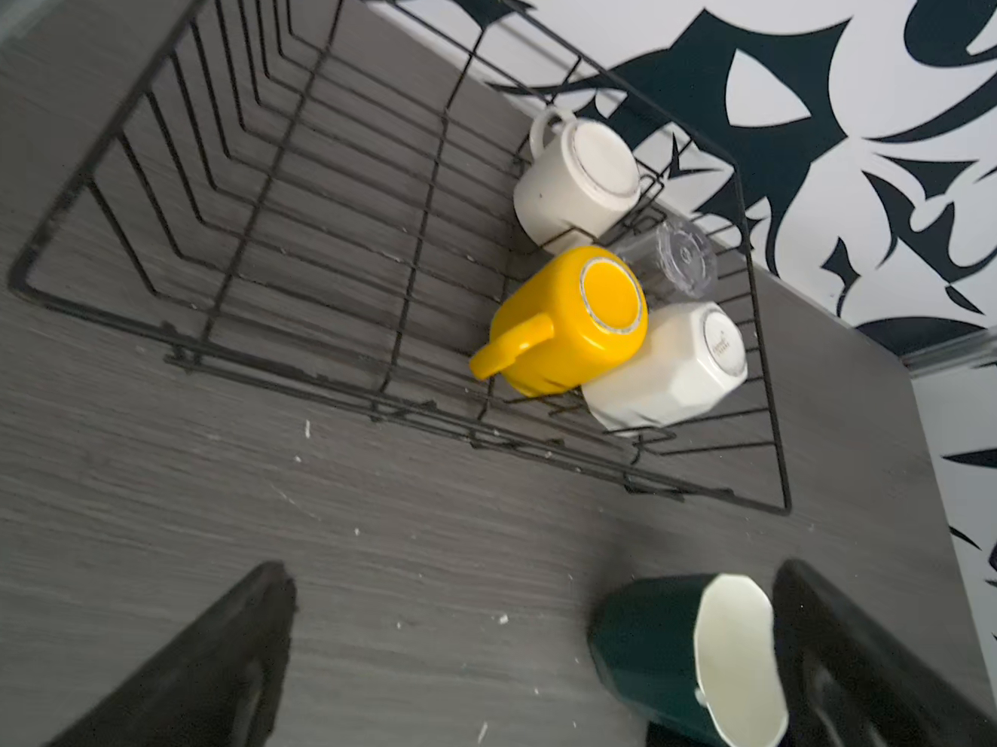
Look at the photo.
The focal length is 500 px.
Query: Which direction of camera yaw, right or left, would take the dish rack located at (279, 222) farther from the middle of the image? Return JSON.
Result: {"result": "right"}
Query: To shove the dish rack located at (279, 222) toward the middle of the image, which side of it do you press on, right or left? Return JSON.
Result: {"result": "left"}
